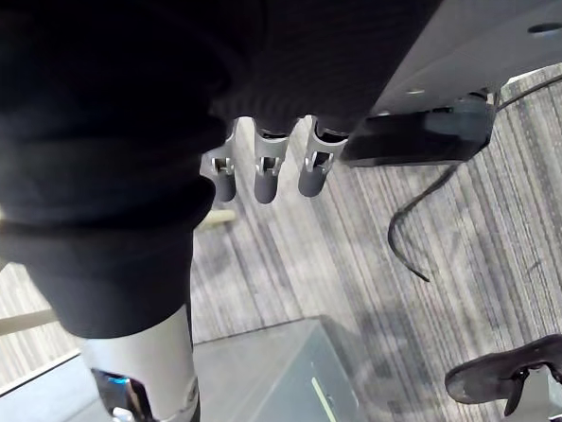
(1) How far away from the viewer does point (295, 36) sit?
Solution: Estimated at 0.056m.
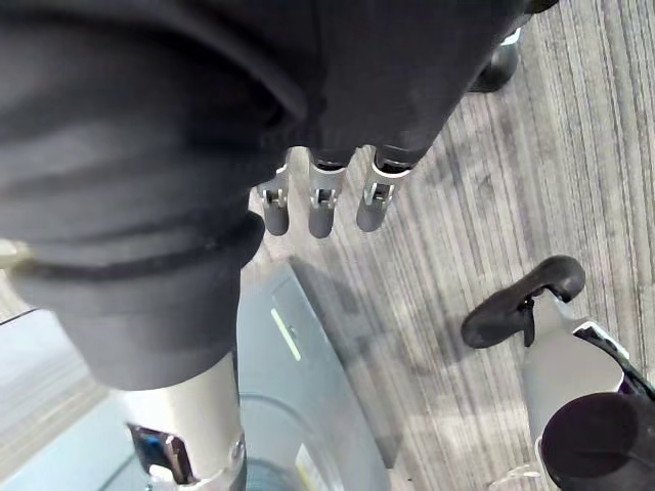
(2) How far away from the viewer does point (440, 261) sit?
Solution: Estimated at 0.480m.
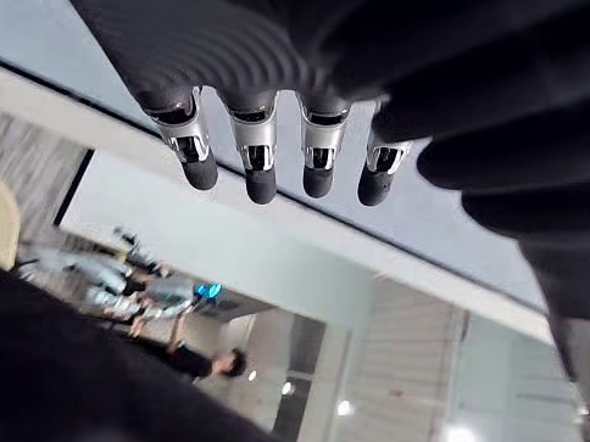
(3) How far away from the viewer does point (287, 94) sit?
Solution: Estimated at 0.468m.
